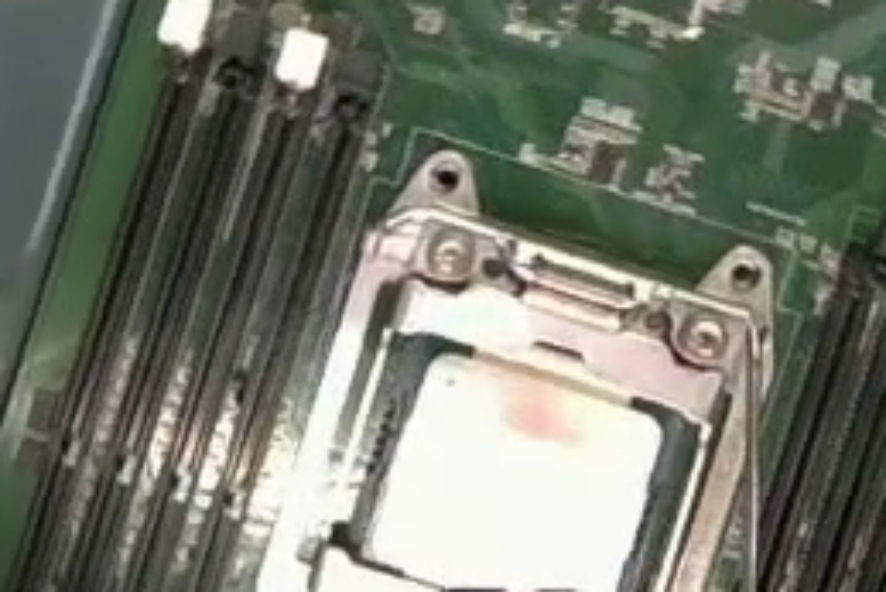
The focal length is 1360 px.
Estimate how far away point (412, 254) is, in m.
0.239
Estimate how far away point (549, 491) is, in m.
0.234
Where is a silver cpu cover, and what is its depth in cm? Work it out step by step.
Position in the image: (531, 419)
Edge pixels: (312, 412), (722, 533)
Size in the image = √((722 − 312)² + (533 − 412)²) = 427 px
Real size ≈ 7.6 cm
Distance from the camera = focal length × real size ÷ size in the image = 1360 × 7.6 ÷ 427 = 24.2 cm
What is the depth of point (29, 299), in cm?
24.2
